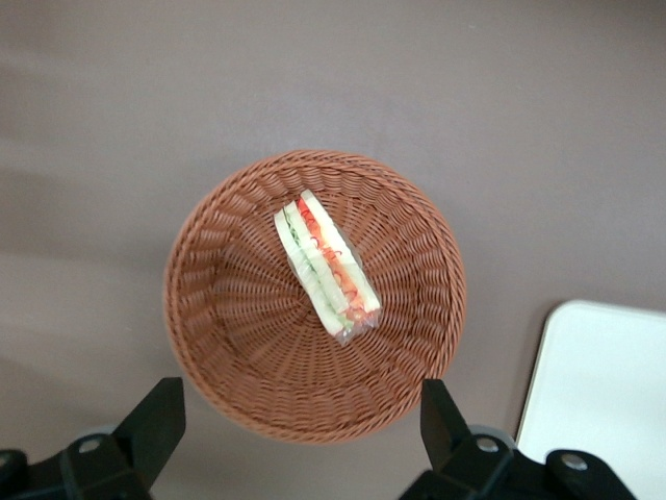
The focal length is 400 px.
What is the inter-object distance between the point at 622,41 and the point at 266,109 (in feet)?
1.26

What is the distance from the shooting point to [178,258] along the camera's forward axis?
1.235 feet

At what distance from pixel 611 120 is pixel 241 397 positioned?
19.56 inches

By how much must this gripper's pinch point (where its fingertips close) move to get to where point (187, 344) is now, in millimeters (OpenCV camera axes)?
(-134, 35, 233)

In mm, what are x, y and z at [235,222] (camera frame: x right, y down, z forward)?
(-101, -33, 409)

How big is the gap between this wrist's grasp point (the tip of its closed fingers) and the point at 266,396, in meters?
0.29

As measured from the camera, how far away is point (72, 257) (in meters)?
0.42

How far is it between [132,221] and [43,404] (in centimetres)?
23.1

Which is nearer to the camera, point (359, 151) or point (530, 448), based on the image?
point (359, 151)

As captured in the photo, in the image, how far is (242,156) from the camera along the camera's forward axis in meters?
0.42

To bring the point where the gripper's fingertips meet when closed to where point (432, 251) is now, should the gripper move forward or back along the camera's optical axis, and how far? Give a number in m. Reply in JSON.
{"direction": "forward", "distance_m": 0.239}

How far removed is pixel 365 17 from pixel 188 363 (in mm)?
390

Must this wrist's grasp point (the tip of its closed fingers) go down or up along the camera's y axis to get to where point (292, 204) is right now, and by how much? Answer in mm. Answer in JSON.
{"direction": "up", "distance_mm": 102}

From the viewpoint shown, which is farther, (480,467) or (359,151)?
(359,151)

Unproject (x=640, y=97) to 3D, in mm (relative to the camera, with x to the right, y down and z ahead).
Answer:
(332, -172, 438)

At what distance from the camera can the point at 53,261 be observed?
425 mm

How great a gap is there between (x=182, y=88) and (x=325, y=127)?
15.0 cm

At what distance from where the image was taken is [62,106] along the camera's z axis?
40.4 cm

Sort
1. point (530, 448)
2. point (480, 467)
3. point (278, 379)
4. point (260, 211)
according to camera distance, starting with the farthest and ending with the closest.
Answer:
point (530, 448)
point (278, 379)
point (260, 211)
point (480, 467)

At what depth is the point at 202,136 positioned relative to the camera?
1.365 feet

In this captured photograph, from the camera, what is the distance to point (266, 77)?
0.41m

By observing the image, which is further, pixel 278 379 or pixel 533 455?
pixel 533 455

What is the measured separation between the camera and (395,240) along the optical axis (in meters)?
0.43

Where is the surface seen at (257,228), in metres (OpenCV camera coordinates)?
(-0.081, -0.028, 0.419)

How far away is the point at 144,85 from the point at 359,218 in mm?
256

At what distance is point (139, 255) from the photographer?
0.43m

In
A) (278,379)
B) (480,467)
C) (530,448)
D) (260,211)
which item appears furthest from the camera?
(530,448)
